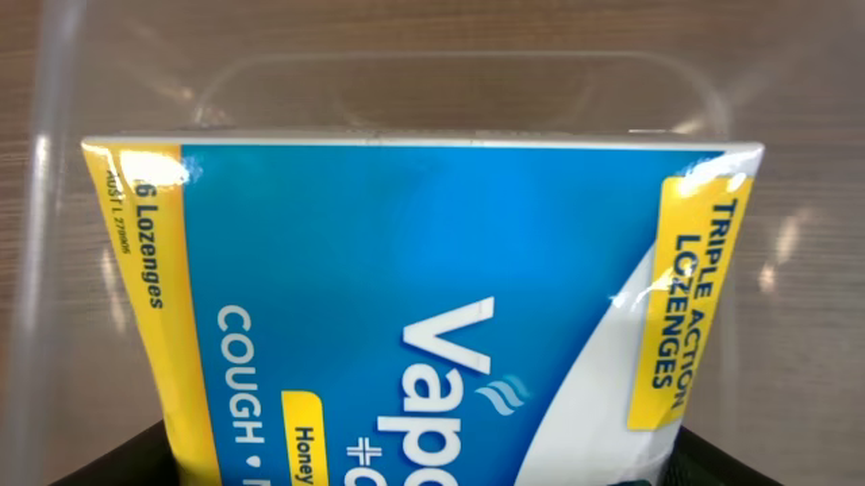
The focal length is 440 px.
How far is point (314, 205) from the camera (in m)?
0.05
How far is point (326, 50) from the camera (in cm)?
17.6
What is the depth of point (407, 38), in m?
0.17
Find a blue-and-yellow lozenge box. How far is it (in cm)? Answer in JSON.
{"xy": [433, 311], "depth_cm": 5.7}
